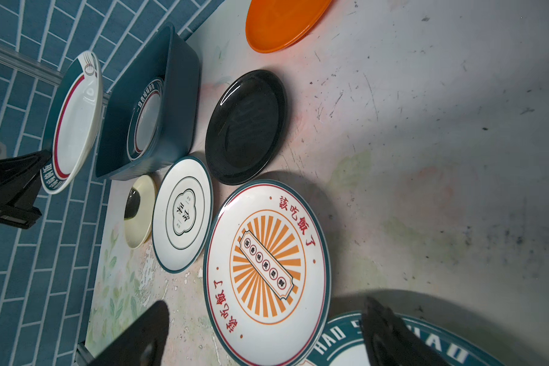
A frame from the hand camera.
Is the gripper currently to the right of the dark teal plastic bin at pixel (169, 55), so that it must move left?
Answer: yes
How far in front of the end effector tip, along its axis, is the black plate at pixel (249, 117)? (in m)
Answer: It's 0.245 m.
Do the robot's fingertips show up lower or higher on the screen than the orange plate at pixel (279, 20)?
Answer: In the frame, the robot's fingertips appear lower than the orange plate at pixel (279, 20).
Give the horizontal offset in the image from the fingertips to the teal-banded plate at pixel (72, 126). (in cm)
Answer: Estimate: 27.0 cm to the left.
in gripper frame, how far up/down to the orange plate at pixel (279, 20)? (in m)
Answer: Go 0.158 m up.
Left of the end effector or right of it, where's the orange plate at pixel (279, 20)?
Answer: Pretty sure it's right.
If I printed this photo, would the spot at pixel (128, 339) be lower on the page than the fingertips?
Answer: Yes.
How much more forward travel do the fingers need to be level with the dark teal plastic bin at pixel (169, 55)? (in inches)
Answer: About 13.6 in.
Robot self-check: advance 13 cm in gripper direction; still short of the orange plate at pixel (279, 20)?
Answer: yes
